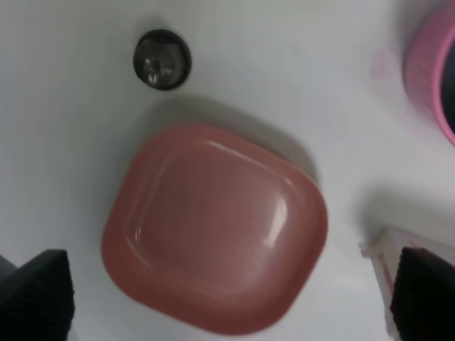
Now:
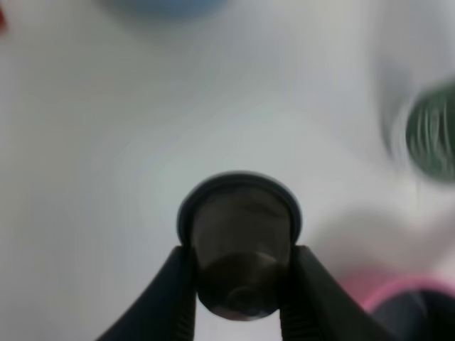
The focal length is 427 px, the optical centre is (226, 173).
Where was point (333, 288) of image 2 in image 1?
on the gripper
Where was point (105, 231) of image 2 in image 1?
out of view
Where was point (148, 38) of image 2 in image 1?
out of view
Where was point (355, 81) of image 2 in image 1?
out of view
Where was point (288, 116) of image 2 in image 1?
out of view
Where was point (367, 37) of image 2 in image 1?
out of view
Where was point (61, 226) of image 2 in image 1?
out of view
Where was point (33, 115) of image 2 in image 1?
out of view
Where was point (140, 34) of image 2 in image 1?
out of view
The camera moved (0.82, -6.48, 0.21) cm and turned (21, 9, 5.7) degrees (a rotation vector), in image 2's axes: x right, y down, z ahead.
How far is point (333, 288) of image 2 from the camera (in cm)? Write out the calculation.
Match in image 1: it moves with the camera, so can't triangulate
Depth by eye ≈ 9.4 cm
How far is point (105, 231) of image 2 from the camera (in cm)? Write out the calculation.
Match in image 1: out of view, so can't triangulate
Depth by eye ≈ 26.3 cm
